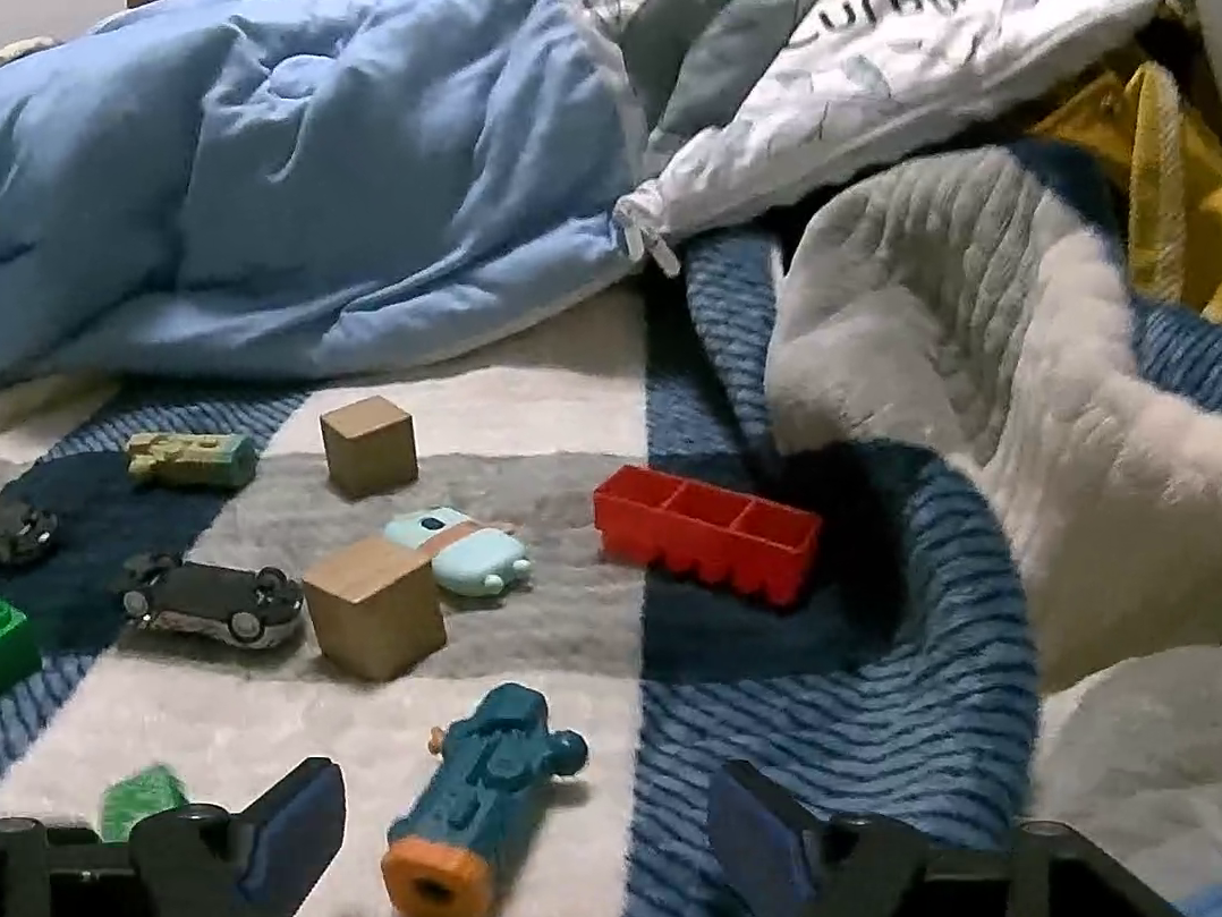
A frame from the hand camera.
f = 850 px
Were the photo reflected across its horizontal midline, where would the olive toy vehicle end up, left or right?

left

Which direction, left or right as seen by the camera, moves the pale turquoise toy horizontally farther from the long red plastic brick at (x=705, y=541)?

left

Which way, right or left, would the long red plastic brick at (x=705, y=541) travel in the picture if someone kicked it straight at the olive toy vehicle?

left

If the photo were cut along a vertical line running between the overturned black car and the orange muzzle, which piece would hold the overturned black car, the right or left one?

left

Judging sizes from this photo as if everything were the same distance away, would you underestimate or overestimate the size of the long red plastic brick at (x=705, y=541) relative to the orange muzzle?

underestimate

Reading the image from its top edge downward, does the olive toy vehicle come after the orange muzzle?

no

